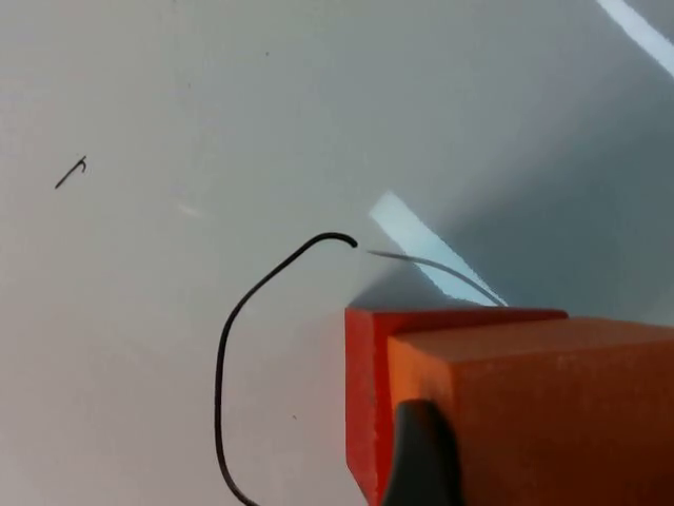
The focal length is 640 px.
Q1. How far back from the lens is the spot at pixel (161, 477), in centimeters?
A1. ~20cm

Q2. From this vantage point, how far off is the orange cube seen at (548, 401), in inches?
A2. ~4in

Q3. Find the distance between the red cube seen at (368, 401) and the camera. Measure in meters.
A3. ~0.17m

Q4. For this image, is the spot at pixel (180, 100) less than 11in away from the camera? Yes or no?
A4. Yes

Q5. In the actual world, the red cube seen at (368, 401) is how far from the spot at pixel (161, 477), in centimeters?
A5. ~8cm

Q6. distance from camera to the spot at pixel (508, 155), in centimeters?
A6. ~22cm

